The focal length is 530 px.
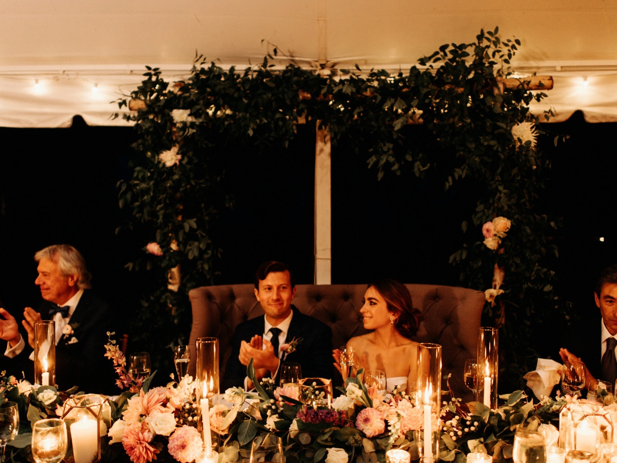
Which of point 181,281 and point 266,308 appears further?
point 181,281

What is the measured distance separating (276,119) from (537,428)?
2573 millimetres

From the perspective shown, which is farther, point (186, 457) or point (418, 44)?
point (418, 44)

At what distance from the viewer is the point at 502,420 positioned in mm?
1550

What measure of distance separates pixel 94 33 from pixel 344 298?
86.4 inches

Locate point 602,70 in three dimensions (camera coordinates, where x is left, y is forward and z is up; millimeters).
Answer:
(-1958, 3480, 1076)

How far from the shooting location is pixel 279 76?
3.52 metres

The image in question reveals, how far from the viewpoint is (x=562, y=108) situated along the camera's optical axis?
3.57 meters

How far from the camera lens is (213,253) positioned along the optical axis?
12.5 feet

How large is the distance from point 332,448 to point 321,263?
2374 millimetres

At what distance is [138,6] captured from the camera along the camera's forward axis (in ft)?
9.00

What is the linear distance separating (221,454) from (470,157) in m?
2.58

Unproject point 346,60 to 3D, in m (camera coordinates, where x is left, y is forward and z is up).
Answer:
(-0.25, 3.48, 1.13)

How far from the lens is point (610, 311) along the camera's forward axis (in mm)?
2797

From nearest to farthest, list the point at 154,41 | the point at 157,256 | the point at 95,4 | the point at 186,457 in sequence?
the point at 186,457 → the point at 95,4 → the point at 154,41 → the point at 157,256

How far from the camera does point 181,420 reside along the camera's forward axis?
1595 mm

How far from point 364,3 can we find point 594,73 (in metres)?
1.80

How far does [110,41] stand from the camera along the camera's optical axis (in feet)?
10.6

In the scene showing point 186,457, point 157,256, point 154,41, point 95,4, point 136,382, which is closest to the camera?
point 186,457

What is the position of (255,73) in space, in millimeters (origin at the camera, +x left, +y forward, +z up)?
(365, 3707, 1099)

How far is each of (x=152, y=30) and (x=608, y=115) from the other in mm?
2968

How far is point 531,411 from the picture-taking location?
1616 millimetres

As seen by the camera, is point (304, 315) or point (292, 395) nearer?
point (292, 395)
